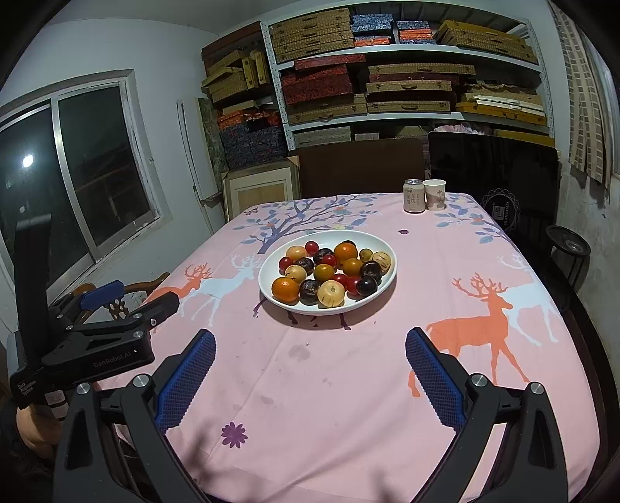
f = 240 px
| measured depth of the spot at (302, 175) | 156 cm. |
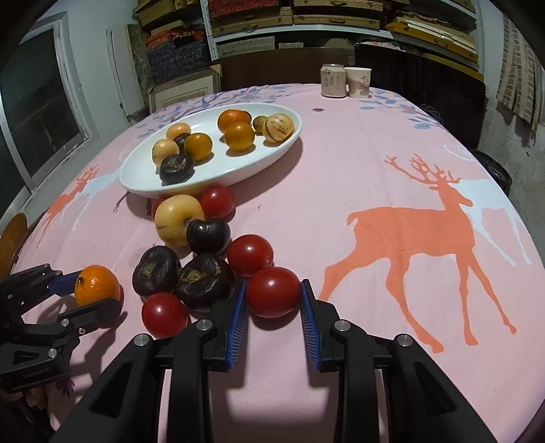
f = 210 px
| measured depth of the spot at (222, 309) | 9 cm. |
